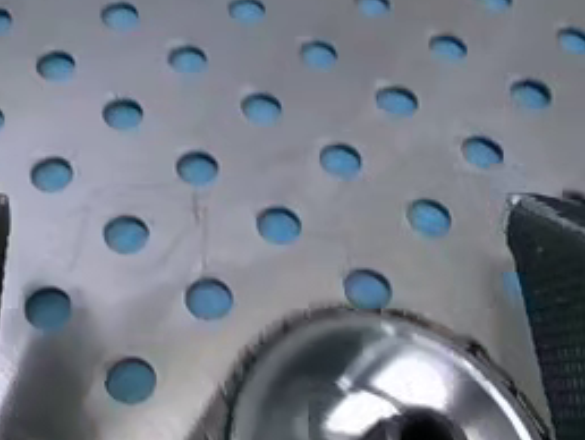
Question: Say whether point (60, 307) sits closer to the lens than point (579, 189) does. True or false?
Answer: True.

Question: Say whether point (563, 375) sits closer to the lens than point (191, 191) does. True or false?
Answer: True.

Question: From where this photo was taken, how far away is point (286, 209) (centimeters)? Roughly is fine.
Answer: 13cm.

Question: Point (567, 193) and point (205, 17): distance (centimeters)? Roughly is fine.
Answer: 6cm.

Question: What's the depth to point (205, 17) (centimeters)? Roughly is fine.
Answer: 15cm.

